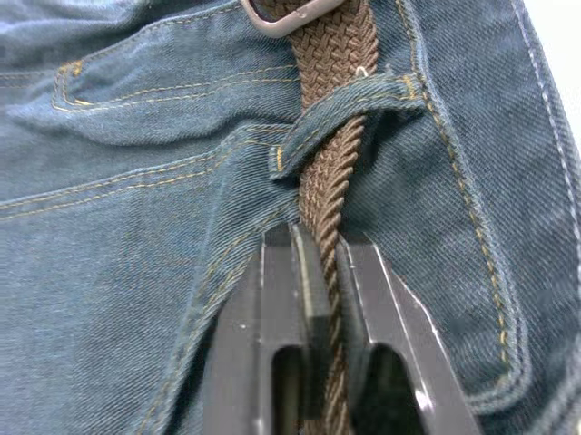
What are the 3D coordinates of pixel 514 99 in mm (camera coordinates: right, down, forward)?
(62, -32, 95)

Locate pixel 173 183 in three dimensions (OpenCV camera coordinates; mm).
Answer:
(-43, -13, 135)

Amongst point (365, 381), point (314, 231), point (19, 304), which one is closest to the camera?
point (365, 381)

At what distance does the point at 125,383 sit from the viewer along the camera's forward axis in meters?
0.112

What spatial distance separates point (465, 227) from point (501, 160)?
0.068 feet

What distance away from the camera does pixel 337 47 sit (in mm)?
103

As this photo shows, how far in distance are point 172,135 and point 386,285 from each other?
110 millimetres

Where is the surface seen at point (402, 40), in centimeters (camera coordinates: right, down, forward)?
(3.5, -5.4, 10.7)

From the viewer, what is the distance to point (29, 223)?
6.47 inches

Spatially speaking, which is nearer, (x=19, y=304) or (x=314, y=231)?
(x=314, y=231)

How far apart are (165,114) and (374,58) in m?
0.091

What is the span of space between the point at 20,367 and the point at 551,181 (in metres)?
0.185

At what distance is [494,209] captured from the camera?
0.089 metres

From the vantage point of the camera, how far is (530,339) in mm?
79

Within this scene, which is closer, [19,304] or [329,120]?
[329,120]

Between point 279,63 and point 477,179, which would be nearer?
point 477,179

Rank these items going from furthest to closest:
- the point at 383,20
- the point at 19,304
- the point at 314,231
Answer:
the point at 19,304 → the point at 383,20 → the point at 314,231

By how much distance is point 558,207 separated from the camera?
0.082m

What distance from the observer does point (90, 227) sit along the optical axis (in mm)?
147

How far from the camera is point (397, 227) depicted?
9.8cm

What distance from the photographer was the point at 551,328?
0.078 m

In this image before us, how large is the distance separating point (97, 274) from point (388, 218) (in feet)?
0.360

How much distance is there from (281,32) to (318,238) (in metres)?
0.072
